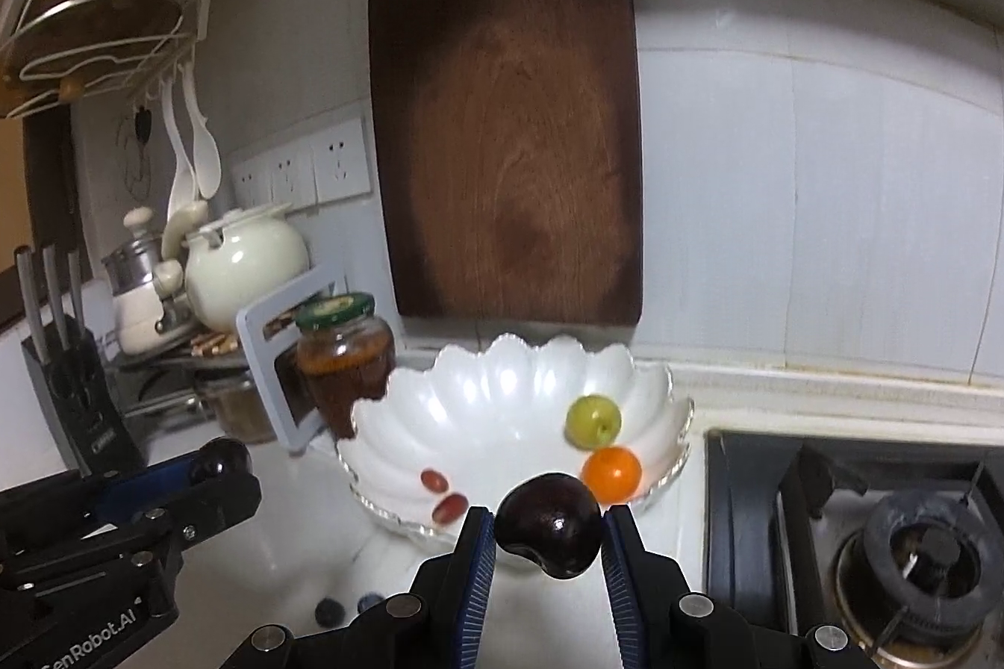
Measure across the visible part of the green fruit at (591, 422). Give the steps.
Physical size ≈ 4.8 cm
Edge pixels: (566, 422), (621, 422)
Size in pixels = 621 − 566 = 55 px
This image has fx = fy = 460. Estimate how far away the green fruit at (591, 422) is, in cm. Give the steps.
Depth = focal length × physical size ÷ size in pixels = 460 × 4.8 ÷ 55 = 40.1 cm
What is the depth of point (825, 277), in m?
0.38
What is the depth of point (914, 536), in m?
0.23
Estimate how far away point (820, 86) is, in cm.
28.9
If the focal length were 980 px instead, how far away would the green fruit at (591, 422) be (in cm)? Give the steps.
Depth = focal length × physical size ÷ size in pixels = 980 × 4.8 ÷ 55 = 85.5 cm
